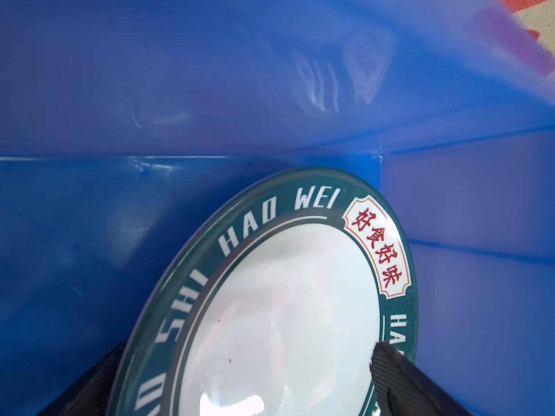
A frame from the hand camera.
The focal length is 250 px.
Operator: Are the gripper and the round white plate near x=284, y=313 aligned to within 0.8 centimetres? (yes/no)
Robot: no
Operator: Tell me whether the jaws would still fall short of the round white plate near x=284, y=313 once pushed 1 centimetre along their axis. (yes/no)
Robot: yes
